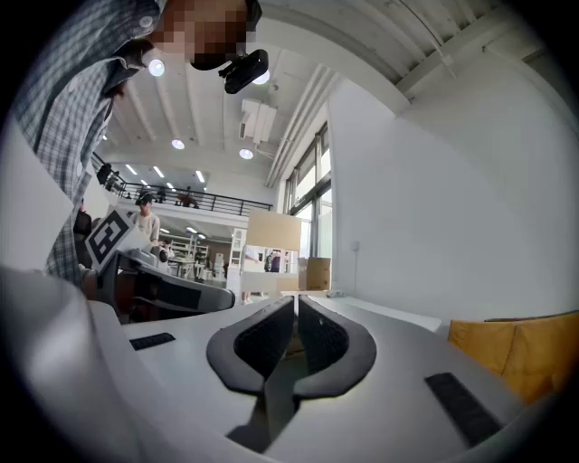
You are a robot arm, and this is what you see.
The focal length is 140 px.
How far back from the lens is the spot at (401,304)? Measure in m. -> About 0.749 m from the camera.
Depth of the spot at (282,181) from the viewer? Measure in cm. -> I'd estimate 555.5 cm.
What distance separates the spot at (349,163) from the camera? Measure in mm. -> The camera is 1575 mm from the spot at (349,163).
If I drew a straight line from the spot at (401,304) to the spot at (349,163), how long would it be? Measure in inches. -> About 63.4 in, straight-line.
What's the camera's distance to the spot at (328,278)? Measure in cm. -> About 170.3 cm from the camera.
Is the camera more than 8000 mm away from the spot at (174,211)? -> Nope.
